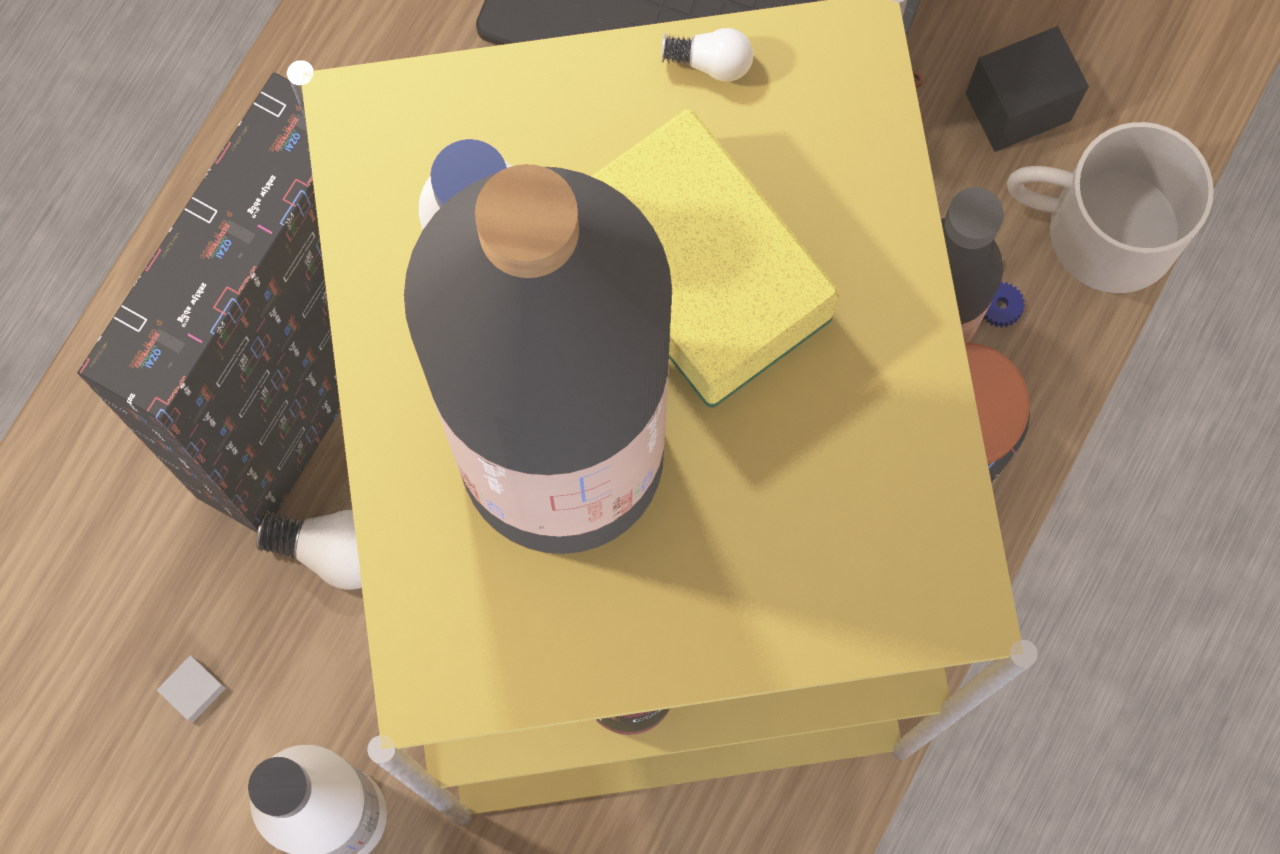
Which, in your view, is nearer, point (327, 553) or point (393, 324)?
point (393, 324)

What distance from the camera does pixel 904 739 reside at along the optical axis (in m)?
1.278

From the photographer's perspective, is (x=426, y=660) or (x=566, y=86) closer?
(x=426, y=660)

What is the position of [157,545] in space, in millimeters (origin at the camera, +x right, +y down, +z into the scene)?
(-305, 75, 1370)

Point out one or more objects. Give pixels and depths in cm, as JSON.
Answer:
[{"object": "bottle", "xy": [316, 803], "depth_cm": 114.5}, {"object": "gear", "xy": [1011, 306], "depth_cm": 140.0}]

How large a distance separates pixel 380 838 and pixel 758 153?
55.9 cm

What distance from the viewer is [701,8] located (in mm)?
1444

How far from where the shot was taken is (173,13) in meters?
2.259

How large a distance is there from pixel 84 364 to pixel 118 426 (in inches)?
12.28

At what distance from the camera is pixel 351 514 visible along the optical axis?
1335 millimetres

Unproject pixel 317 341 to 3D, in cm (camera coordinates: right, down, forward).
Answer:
(-18.8, -5.0, 126.2)

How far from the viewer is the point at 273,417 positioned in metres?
1.258

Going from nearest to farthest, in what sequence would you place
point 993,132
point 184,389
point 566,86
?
point 566,86 < point 184,389 < point 993,132

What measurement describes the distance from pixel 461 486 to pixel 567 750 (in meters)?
0.237

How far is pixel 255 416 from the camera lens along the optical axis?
4.015 ft

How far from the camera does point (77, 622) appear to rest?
4.458 ft

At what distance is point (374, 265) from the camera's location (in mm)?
956

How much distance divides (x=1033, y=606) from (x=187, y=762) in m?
1.018
